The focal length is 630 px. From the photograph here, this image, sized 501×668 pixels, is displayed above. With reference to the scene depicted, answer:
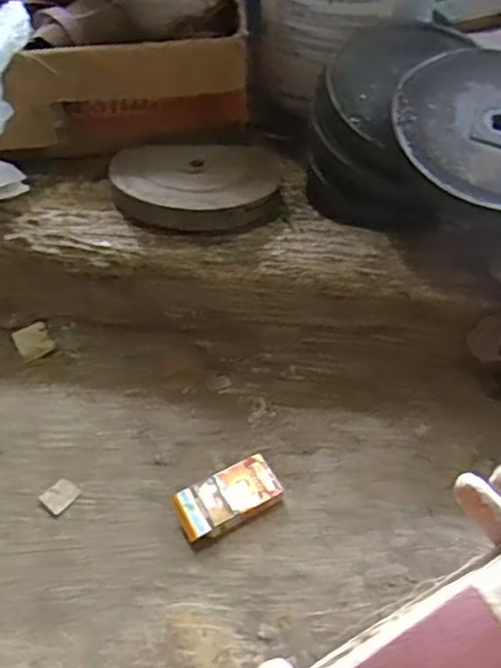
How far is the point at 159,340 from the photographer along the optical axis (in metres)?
0.779

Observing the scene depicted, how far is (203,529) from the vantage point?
0.621 meters

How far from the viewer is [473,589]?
15.1 cm

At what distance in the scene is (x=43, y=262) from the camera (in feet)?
2.488

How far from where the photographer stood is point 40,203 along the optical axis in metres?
0.800

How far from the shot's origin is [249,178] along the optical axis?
0.787 m

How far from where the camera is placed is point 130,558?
62.2 centimetres

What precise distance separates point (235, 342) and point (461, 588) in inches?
24.34

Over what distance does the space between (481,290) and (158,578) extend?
461mm

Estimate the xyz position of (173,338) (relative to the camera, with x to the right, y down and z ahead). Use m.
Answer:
(-0.094, 0.007, 0.778)

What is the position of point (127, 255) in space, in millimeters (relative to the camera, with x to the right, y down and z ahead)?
(-142, -88, 743)

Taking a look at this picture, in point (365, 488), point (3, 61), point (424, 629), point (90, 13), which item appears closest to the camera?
point (424, 629)

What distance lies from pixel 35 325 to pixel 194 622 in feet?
1.362

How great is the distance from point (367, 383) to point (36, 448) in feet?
1.266

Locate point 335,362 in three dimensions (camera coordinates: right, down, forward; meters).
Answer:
(0.102, 0.036, 0.752)

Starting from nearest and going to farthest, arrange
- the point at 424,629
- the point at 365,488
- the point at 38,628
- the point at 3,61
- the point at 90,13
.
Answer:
the point at 424,629 < the point at 38,628 < the point at 365,488 < the point at 3,61 < the point at 90,13

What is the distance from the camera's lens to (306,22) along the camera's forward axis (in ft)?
2.790

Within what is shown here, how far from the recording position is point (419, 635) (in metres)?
0.143

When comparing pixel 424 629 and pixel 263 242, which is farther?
pixel 263 242

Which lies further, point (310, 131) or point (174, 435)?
point (310, 131)

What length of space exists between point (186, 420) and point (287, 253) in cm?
22.5

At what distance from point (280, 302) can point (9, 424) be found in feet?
1.108

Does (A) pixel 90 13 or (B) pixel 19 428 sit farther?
(A) pixel 90 13
